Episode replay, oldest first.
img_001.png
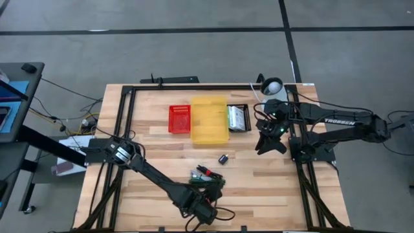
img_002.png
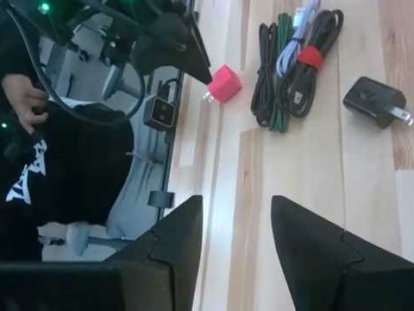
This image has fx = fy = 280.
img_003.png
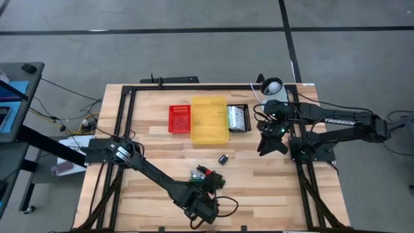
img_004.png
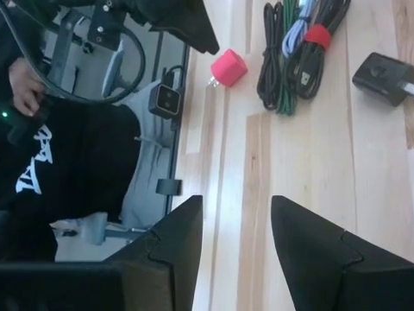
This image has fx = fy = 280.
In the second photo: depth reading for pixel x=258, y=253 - 31.6 centimeters
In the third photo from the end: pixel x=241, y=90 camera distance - 41.2 centimeters
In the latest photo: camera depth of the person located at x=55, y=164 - 52.4 centimeters
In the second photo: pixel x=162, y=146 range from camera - 50.7 centimeters
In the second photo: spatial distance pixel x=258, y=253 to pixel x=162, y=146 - 26.8 centimeters
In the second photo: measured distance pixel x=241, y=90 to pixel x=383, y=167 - 22.0 centimeters
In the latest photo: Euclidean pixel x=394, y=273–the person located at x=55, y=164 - 57.2 centimeters
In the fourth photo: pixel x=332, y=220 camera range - 27.0 centimeters
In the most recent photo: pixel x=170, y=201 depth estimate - 45.3 centimeters
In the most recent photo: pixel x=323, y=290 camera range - 6.7 centimeters
